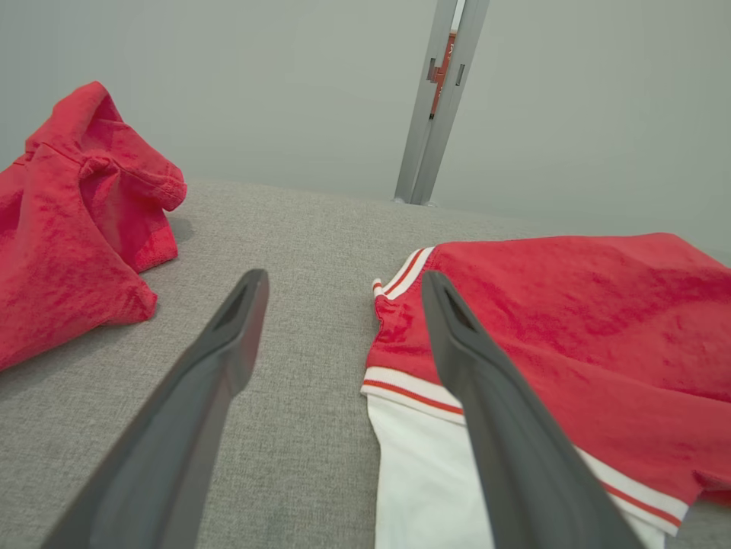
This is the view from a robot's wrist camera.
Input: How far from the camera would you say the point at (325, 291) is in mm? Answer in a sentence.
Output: Relative to the camera, the point at (325, 291) sits at a depth of 276 mm.
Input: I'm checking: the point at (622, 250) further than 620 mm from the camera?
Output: No
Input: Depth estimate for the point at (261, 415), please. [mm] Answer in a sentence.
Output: The point at (261, 415) sits 193 mm from the camera.
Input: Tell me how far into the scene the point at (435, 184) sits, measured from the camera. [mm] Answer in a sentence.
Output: Relative to the camera, the point at (435, 184) sits at a depth of 763 mm.
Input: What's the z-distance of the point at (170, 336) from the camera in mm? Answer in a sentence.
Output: The depth of the point at (170, 336) is 220 mm.
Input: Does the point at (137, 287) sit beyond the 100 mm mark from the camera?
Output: Yes
